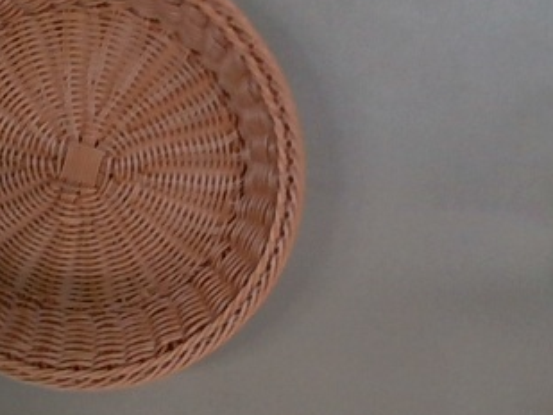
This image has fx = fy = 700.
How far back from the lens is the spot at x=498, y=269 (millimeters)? Maybe 525 millimetres.
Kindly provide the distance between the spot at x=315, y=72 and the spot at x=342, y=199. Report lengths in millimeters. Estimated: 92 millimetres.
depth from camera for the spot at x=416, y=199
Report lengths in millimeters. The depth is 509 millimetres.
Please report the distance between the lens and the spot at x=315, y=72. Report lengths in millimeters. Approximately 484 millimetres.
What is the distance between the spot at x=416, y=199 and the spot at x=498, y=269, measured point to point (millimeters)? 79 millimetres or so.
